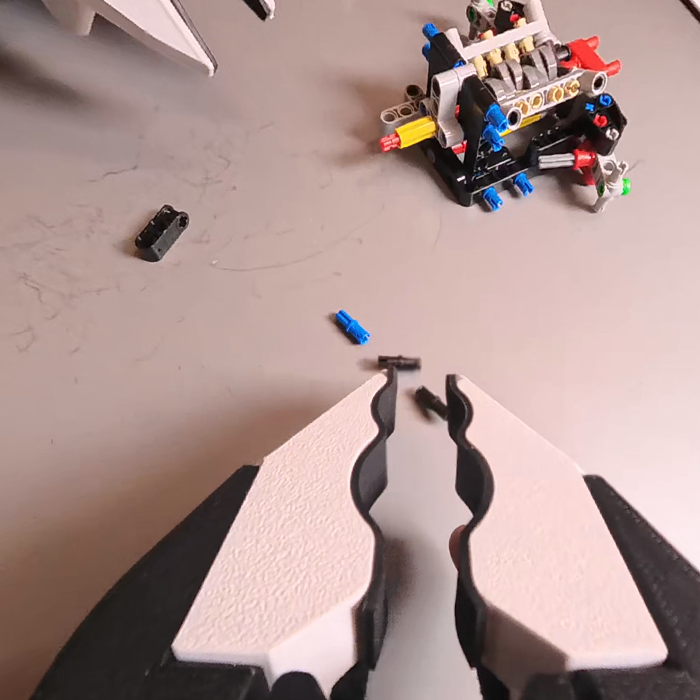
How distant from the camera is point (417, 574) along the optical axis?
0.151m

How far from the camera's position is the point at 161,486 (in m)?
0.171

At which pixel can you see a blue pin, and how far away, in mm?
(351,327), 188 mm

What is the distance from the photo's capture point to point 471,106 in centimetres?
19.3

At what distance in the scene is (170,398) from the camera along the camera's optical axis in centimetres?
18.5

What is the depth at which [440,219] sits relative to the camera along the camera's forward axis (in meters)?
0.214

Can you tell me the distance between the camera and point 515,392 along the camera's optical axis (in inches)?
6.99

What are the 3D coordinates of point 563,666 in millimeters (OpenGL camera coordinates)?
(28, -41, -54)

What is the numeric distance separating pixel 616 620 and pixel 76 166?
0.253 metres

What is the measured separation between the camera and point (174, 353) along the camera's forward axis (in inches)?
7.60

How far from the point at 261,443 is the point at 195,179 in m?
0.120

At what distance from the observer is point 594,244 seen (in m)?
0.205

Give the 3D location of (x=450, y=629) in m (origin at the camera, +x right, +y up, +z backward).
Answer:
(0.033, -0.091, -0.143)
